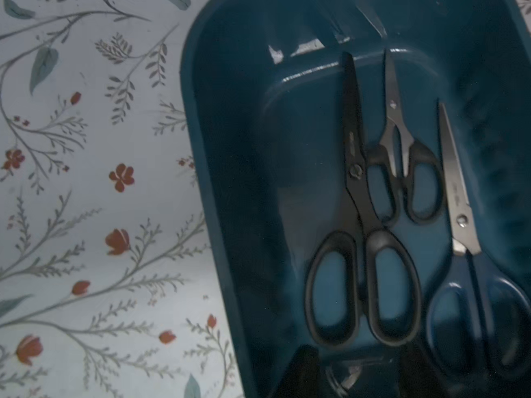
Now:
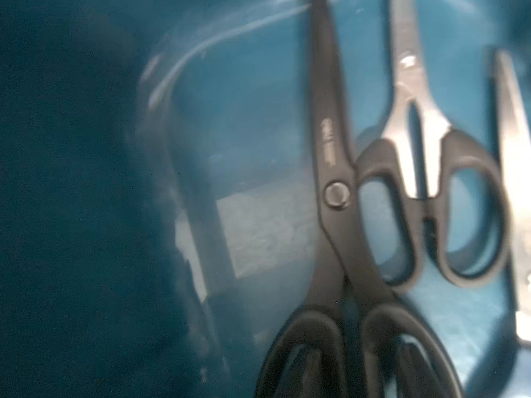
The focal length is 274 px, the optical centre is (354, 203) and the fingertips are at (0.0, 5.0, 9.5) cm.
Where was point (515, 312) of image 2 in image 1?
[446, 237]
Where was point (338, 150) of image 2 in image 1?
[357, 148]
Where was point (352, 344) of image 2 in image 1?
[360, 253]
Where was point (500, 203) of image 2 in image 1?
[442, 178]
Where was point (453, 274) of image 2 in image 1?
[416, 218]
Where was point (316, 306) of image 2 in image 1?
[341, 230]
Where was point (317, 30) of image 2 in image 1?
[347, 85]
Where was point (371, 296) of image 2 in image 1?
[372, 227]
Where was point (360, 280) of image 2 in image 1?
[366, 218]
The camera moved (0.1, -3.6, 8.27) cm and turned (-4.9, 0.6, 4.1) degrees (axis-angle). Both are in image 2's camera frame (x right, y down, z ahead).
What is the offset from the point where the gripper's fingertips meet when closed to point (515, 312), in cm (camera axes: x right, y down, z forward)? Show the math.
In image 1: (446, 237)
Lens distortion: small
With the camera's turn undone = (446, 237) rotated by (4.9, -0.6, -4.1) degrees = (444, 207)
Shift in y = 207 - 312 = -105 px
Pixels from centre = 207 - 203 = 4 px
Depth = (focal length * move down - pixels from centre * move ahead) / shift = (274 * (-3.6) - 4 * 8.27) / (-105) = (-986.4 - 33.08) / (-105) = -1019.48 / (-105) = 9.7 cm
Right of the camera ~ 5.7 cm
Down from the camera ~ 3.6 cm
From the fingertips = (right, down, depth) - fingertips = (5.7, 3.6, 9.7) - (0.0, 5.0, 9.5) = (5.7, -1.4, 0.2) cm
Would the fingertips close on that exact spot? no
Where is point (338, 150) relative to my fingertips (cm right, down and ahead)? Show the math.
In image 1: (357, 148)
Lens distortion: small, but non-square pixels can throw off triangulation
Depth ~ 10.0 cm
Right of the camera = (x - centre x) * depth / focal length = (338 - 354) * 10.0 / 274 = -0.6 cm
Down from the camera = (y - centre y) * depth / focal length = (150 - 203) * 10.0 / 274 = -1.9 cm
From the fingertips = (right, down, depth) - fingertips = (-0.6, -1.9, 10.0) - (0.0, 5.0, 9.5) = (-0.6, -6.9, 0.5) cm
Would the fingertips close on that exact spot? no
